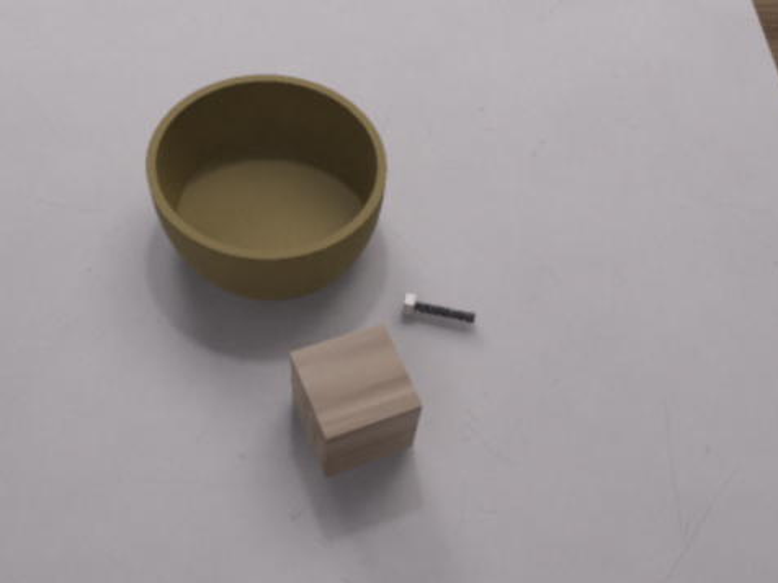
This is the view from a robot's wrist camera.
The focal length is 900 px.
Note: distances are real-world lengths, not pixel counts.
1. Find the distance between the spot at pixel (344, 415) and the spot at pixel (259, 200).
12 centimeters
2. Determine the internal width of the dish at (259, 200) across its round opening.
8 centimeters
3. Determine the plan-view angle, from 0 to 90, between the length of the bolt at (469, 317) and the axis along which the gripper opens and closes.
9°
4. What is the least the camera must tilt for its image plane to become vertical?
56°
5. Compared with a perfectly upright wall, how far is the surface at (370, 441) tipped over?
0°
